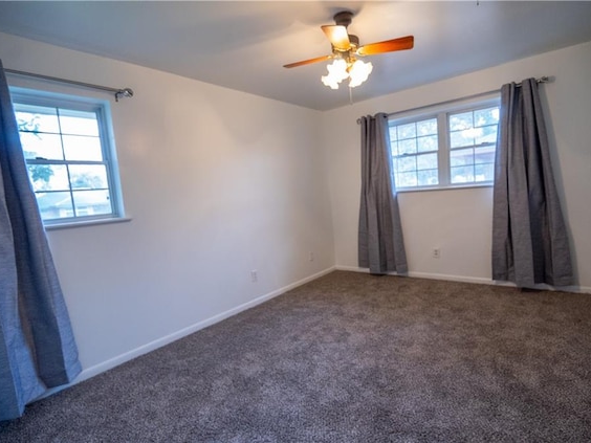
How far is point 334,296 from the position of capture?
348cm

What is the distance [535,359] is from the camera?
6.41 feet

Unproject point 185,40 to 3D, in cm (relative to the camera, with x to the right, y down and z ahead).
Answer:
(-76, -127, 222)

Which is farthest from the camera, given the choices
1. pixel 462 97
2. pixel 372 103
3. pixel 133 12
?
pixel 372 103

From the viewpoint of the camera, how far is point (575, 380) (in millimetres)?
1718

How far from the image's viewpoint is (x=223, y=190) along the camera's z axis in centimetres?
319

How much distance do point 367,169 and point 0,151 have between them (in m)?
3.43

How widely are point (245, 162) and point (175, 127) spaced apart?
2.70 feet

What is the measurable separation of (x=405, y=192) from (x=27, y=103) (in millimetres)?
3640

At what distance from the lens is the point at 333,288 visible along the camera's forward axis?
3.78 metres

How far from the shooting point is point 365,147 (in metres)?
4.02

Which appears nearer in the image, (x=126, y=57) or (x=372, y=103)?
(x=126, y=57)

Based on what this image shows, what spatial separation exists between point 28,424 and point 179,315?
1150 mm

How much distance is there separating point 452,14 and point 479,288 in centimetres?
263

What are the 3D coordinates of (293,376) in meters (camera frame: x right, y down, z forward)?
(-0.01, 1.01, 2.05)

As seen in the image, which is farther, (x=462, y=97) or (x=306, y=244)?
(x=306, y=244)

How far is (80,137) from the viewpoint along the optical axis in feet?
7.80

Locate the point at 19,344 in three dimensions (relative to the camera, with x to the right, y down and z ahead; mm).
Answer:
(-1628, 724, 1908)

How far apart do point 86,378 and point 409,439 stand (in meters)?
2.16

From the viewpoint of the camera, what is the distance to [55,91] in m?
2.17

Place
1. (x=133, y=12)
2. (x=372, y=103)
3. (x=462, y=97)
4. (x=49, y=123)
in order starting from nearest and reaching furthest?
1. (x=133, y=12)
2. (x=49, y=123)
3. (x=462, y=97)
4. (x=372, y=103)

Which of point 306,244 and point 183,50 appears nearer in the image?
point 183,50

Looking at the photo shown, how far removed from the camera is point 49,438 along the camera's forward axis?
172cm
